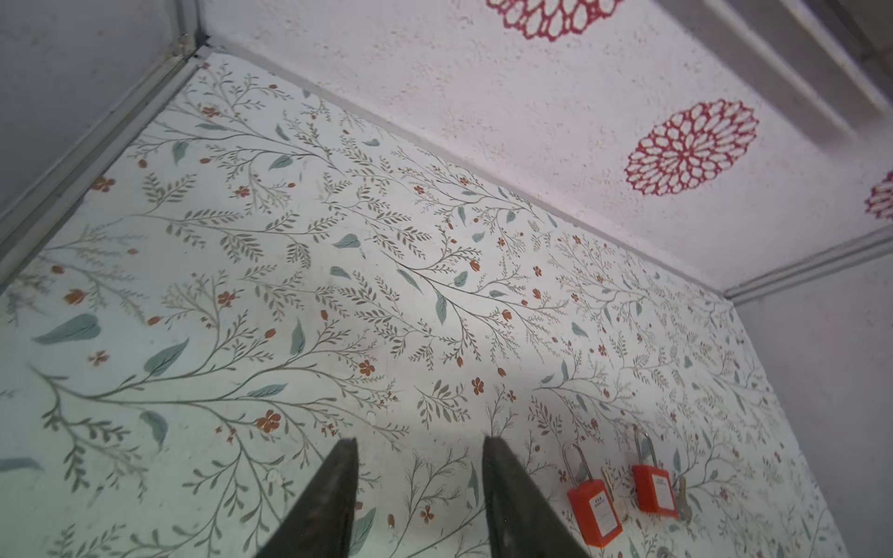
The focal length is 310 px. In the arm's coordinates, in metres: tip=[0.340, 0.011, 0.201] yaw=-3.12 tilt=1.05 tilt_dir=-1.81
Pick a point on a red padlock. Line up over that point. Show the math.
Red padlock: pixel (590, 501)
Where the gripper would land: (316, 468)
Gap right in the image ~ 0.277 m
Gap up in the image ~ -0.031 m
Image right, in the arm's axes = (cos(yaw), sin(yaw)) = (cos(-3.12), sin(-3.12)) = (-1.000, -0.022)
Image up, in the arm's axes = (-sin(yaw), cos(yaw)) = (0.022, -1.000)
Move = gap right * image right + gap up * image up = 0.277 * (-1.000, -0.022) + (-0.031) * (0.022, -1.000) = (-0.278, 0.025) m
Goal = tip + move = (0.340, 0.011) + (-0.278, 0.025) = (0.062, 0.036) m
Distance to move = sqrt((-0.278)**2 + 0.025**2) = 0.279 m
Lined up already (within 0.02 m)? 0.279 >= 0.02, so no
